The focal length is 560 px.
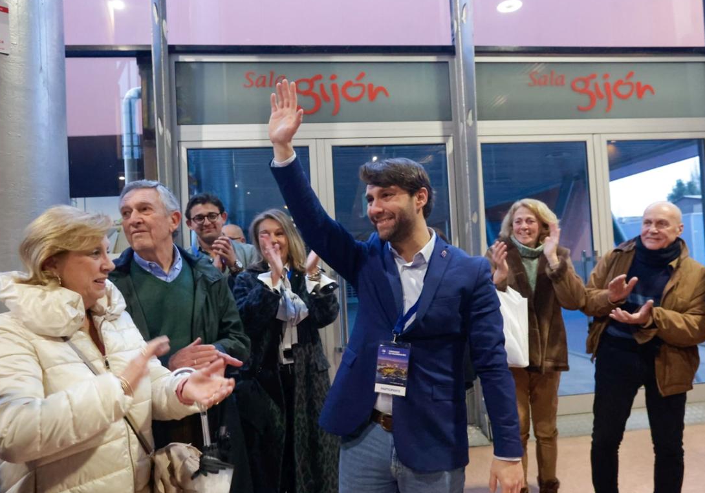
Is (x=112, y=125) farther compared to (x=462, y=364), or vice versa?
(x=112, y=125)

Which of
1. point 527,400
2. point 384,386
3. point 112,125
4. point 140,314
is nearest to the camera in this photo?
point 384,386

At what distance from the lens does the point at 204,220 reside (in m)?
3.31

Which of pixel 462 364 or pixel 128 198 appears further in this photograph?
pixel 128 198

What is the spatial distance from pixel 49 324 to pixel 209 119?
3447 mm

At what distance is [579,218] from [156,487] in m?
4.58

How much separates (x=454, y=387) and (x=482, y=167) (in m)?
3.51

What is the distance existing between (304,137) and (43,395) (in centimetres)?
363

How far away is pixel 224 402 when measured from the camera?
2.30 metres

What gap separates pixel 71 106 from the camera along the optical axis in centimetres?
436

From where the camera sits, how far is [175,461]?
1.51m

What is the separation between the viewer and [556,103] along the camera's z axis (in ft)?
16.5

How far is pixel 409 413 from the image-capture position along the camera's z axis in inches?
66.5

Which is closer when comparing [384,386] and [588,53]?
[384,386]

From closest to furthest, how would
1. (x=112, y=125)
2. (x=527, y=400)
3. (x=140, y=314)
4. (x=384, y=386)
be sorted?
(x=384, y=386)
(x=140, y=314)
(x=527, y=400)
(x=112, y=125)

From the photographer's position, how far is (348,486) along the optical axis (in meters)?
1.77

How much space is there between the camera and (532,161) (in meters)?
5.06

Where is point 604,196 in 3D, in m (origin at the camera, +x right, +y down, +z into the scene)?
(2.29, -0.46, 5.12)

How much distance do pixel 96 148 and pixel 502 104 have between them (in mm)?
3403

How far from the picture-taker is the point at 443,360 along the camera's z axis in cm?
174

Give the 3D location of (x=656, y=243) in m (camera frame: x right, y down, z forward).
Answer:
(1.57, -0.01, 2.92)

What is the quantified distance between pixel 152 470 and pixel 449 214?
3.69 meters

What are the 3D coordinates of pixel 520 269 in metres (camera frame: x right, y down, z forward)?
(0.96, 0.13, 3.22)
